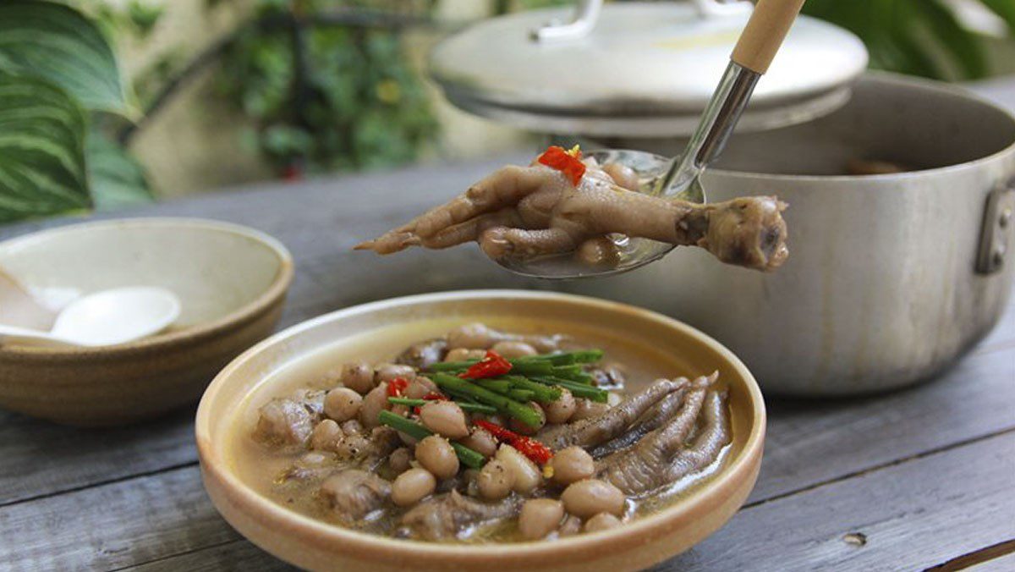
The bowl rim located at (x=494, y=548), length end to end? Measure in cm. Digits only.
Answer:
16.1
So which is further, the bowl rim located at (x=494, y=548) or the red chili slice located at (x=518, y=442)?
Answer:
red chili slice
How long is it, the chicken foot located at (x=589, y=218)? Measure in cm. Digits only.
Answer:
13.6
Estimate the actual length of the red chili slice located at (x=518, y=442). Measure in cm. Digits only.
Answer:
2.6
